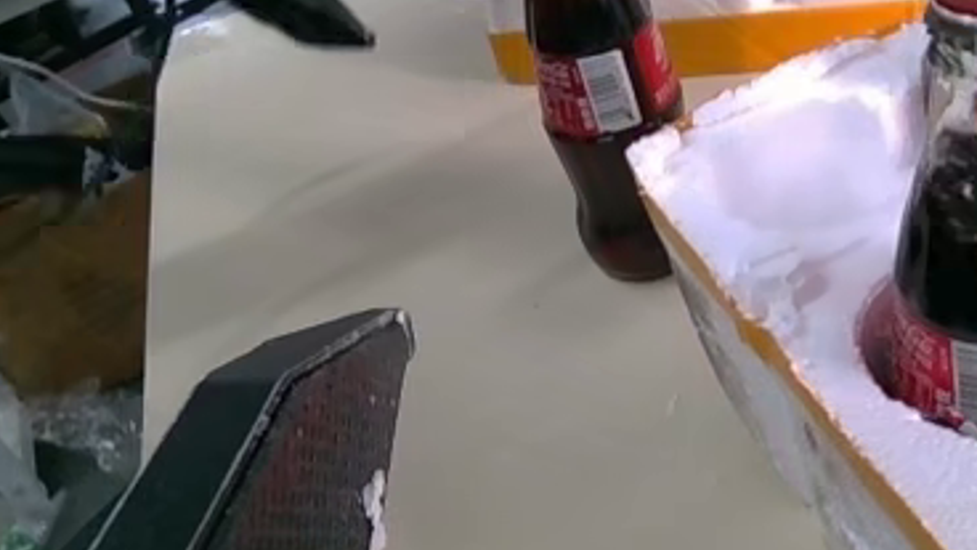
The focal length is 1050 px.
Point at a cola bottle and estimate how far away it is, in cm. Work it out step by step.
Pixel: (609, 81)
Opposite edges: (536, 67), (662, 46)
Apparent size = √((662 - 536)² + (67 - 46)²) = 128 px
True size ≈ 4.7 cm
Depth = focal length × true size / apparent size = 1050 × 4.7 / 128 = 38.6 cm
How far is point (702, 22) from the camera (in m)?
0.522
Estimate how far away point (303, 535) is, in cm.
7.3
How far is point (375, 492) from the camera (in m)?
0.087
